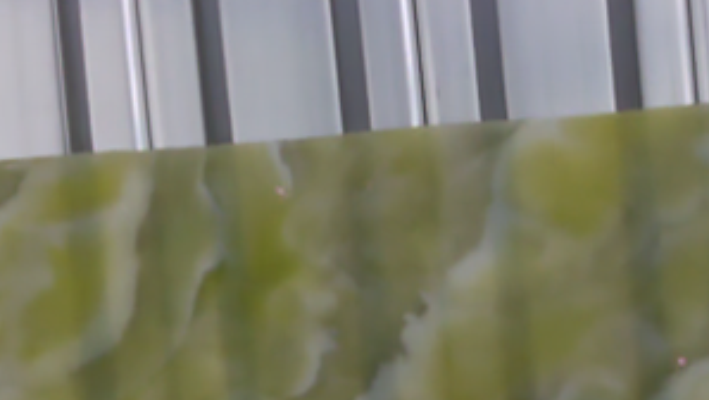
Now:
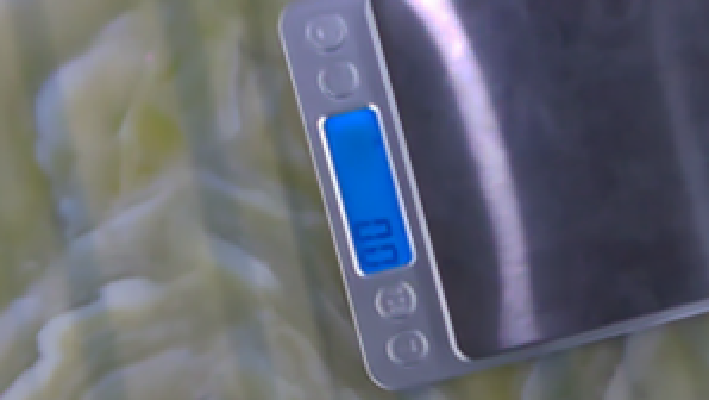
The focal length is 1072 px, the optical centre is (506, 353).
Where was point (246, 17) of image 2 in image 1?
out of view
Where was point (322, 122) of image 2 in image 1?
out of view
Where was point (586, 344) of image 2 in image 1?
out of view
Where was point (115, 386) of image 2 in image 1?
out of view
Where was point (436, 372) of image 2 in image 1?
out of view
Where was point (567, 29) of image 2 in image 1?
out of view
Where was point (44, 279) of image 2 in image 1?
out of view
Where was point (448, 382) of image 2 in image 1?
out of view
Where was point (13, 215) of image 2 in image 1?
out of view
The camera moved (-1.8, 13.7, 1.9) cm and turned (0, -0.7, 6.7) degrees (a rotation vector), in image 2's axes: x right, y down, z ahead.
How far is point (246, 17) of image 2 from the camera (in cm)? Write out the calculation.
In image 1: out of view, so can't triangulate
Depth: about 29.3 cm
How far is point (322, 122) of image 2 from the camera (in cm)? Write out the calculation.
In image 1: out of view, so can't triangulate
Depth: about 28.3 cm
